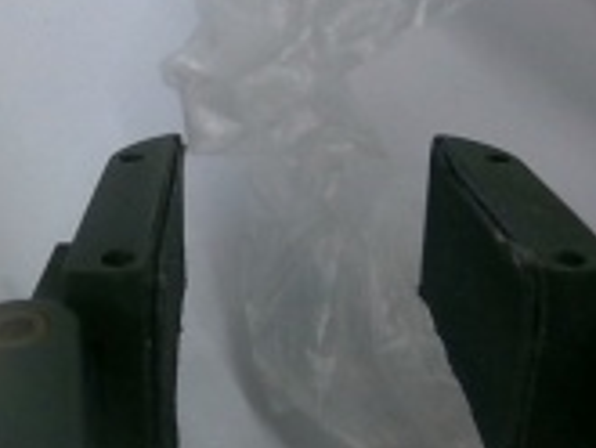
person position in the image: Not in this picture.
